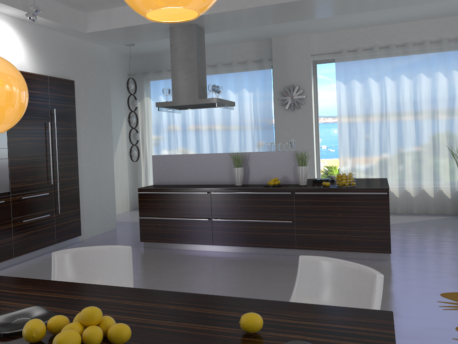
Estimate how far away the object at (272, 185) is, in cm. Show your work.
Edges: (263, 185), (281, 185)
Actual size: about 23.6 cm
Size in the image = 281 - 263 = 18 px
Focal length: about 450 px
Distance from the camera = focal length * actual size / size in the image = 450 * 23.6 / 18 = 590.0 cm
